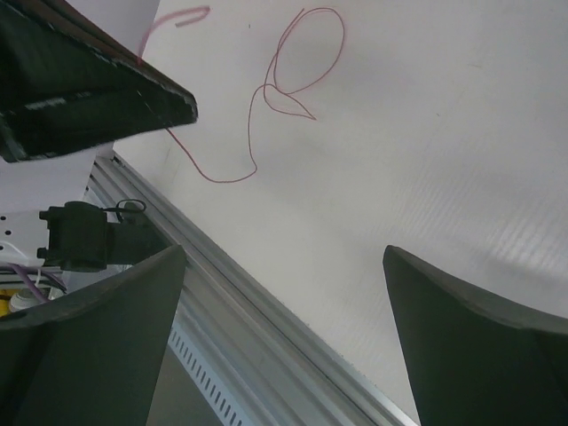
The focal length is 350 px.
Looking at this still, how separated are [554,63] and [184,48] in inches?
19.75

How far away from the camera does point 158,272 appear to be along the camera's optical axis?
0.120 metres

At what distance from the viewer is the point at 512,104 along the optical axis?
0.251 metres

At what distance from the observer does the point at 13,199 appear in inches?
26.56

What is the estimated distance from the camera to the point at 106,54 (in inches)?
5.84

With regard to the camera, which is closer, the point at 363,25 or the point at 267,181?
the point at 363,25

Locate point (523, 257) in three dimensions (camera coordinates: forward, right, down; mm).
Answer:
(236, 164, 28)

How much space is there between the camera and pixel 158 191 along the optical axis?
55.6 centimetres

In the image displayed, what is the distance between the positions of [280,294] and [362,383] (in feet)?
0.391

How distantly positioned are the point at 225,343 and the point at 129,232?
22.2 cm

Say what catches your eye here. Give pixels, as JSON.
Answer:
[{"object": "red cable", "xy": [213, 179]}]

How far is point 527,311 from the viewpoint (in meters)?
0.081

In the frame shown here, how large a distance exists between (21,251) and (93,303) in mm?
406

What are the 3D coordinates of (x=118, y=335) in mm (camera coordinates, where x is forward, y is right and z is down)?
(92, -45, 31)

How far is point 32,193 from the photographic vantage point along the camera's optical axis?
692 millimetres

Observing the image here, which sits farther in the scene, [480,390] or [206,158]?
[206,158]

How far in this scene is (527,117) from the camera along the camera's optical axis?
244 millimetres

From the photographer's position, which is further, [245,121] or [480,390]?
[245,121]
